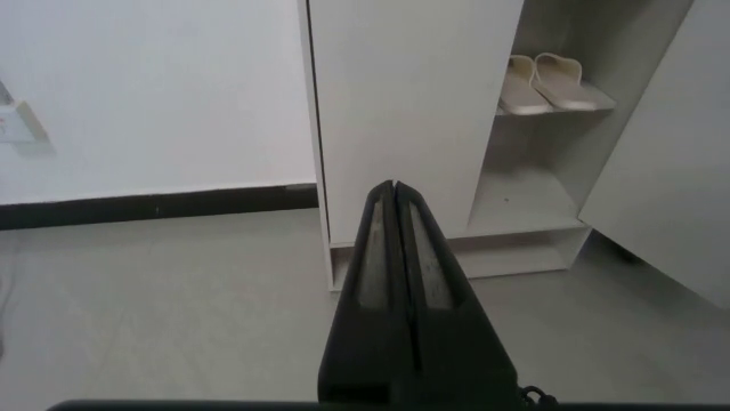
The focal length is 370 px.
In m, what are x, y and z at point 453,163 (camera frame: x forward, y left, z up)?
(0.522, -0.125, 0.066)

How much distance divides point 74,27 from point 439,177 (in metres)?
0.617

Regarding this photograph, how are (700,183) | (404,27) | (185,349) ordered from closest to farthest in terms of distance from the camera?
(404,27)
(700,183)
(185,349)

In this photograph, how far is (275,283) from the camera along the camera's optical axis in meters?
0.712

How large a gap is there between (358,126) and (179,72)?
39.0cm

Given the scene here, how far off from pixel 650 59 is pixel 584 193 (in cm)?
23.6

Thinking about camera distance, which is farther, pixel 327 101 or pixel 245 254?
pixel 245 254

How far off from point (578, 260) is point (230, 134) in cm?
74.1

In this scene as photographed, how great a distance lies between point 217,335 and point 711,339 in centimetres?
85.3

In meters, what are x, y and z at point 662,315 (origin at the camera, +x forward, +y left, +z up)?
(0.673, -0.543, -0.190)

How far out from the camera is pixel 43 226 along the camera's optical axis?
2.651ft

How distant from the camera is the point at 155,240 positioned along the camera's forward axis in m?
0.786

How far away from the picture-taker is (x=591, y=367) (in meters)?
0.606

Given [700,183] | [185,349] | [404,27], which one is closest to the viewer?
[404,27]

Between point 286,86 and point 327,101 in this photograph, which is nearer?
point 327,101

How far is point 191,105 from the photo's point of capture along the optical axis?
0.683 metres

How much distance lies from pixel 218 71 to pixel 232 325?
44.5cm

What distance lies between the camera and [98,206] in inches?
31.03

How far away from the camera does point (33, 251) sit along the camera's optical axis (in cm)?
77.4

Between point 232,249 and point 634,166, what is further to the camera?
point 232,249

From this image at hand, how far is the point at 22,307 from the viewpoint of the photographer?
68.9 centimetres

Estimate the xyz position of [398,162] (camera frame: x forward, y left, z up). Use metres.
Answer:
(0.505, -0.047, 0.066)

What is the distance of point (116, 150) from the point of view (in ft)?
2.371
